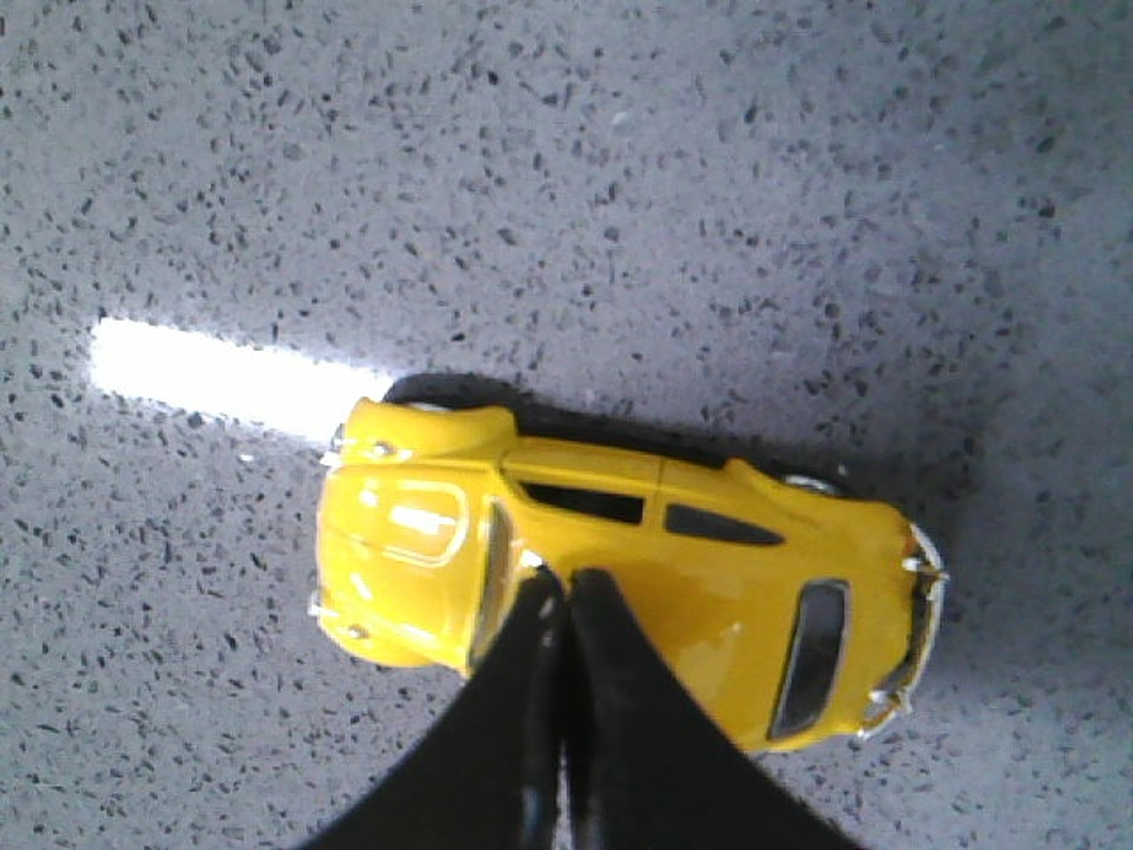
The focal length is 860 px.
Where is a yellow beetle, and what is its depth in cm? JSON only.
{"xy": [788, 597], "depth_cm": 12.9}
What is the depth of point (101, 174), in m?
0.163
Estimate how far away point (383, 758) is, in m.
0.175
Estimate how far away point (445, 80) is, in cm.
15.2
